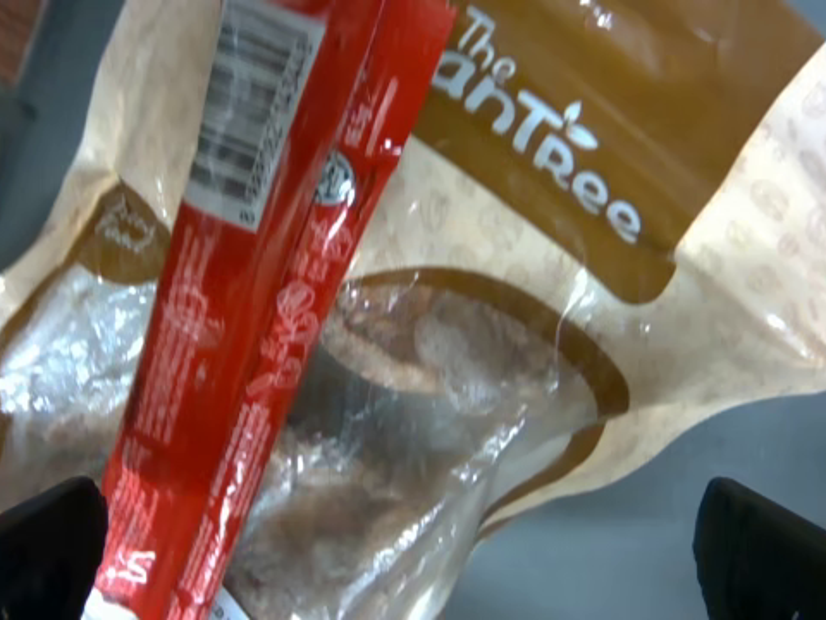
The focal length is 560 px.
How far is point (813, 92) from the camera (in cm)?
10.6
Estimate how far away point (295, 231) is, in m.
0.10
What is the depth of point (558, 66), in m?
0.10
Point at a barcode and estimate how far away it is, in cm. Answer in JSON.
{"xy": [271, 40], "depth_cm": 9.2}
